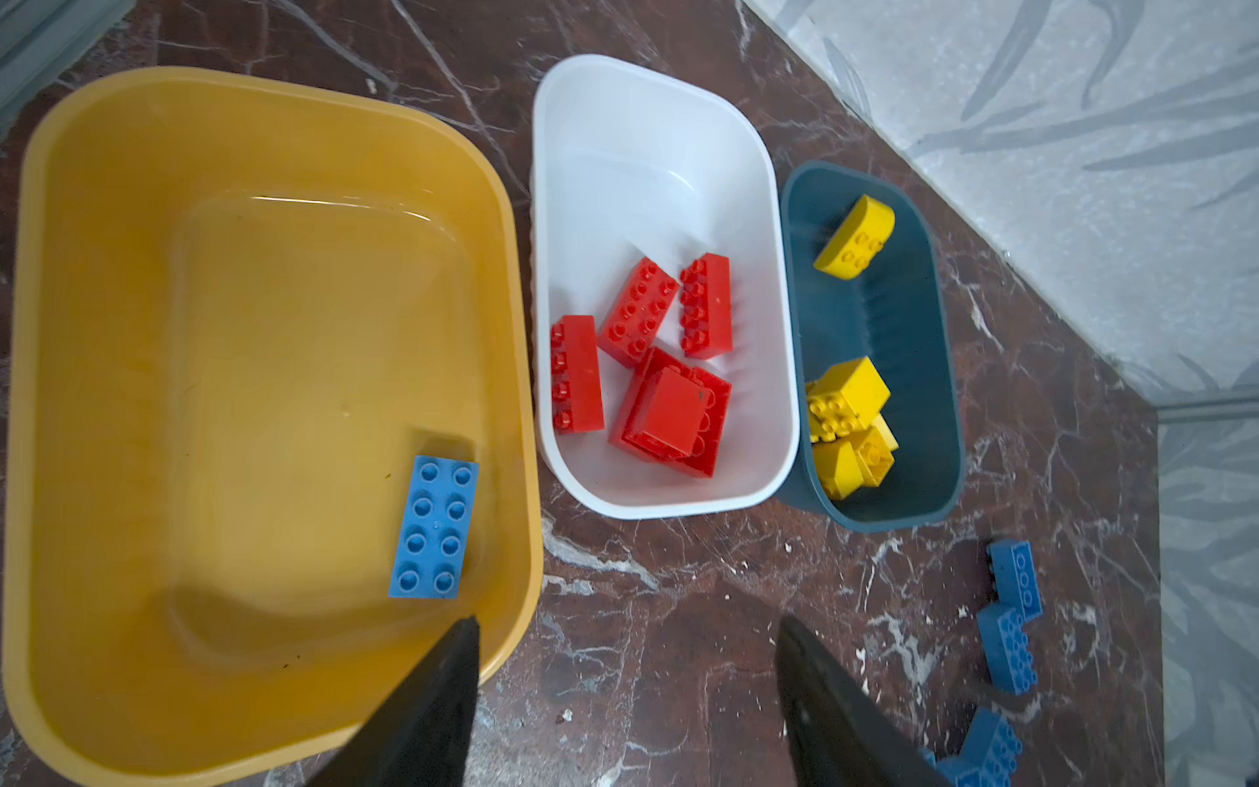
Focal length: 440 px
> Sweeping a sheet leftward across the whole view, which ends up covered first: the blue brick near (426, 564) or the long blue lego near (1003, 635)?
The long blue lego.
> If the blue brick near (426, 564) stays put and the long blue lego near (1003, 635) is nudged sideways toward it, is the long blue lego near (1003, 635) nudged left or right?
Left.
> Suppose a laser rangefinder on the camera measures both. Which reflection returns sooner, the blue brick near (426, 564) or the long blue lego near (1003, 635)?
The blue brick.
